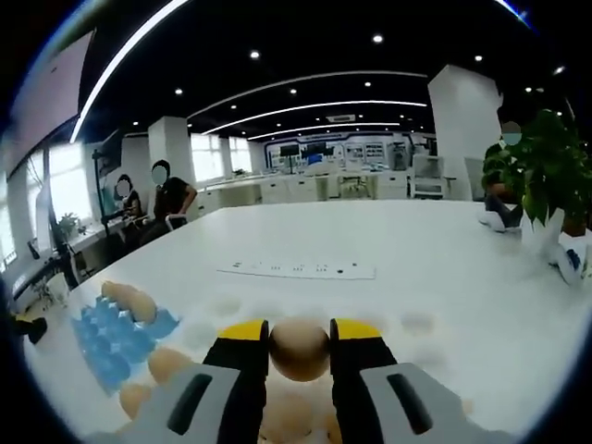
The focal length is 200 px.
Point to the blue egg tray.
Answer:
[118,339]

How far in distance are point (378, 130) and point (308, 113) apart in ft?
7.128

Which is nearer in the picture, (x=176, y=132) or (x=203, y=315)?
(x=203, y=315)

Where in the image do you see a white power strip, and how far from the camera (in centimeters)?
[296, 269], 34.3 centimeters

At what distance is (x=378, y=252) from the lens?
1.189ft

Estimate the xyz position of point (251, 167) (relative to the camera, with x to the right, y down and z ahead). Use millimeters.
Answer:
(-1505, -1941, 5791)

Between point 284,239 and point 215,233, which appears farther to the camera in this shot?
point 215,233

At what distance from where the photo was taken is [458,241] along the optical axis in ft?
1.123

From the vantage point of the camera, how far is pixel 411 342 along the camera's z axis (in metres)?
0.144

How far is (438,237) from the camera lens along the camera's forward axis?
1.254 ft

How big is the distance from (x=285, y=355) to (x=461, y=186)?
332.9 cm

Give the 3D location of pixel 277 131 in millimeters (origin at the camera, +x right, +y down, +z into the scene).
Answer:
(-669, -2968, 5369)

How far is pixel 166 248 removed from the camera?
0.519 metres

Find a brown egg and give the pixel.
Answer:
(299, 349)

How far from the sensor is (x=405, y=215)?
22.58 inches

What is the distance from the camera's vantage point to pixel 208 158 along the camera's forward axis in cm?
549.7

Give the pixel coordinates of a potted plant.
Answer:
[548, 176]

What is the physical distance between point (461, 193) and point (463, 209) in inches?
98.24

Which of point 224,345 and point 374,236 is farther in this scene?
point 374,236

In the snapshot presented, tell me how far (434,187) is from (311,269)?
8.325 feet

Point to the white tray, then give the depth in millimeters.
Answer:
(414, 324), 165 millimeters

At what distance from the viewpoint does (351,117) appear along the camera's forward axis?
489.7 centimetres
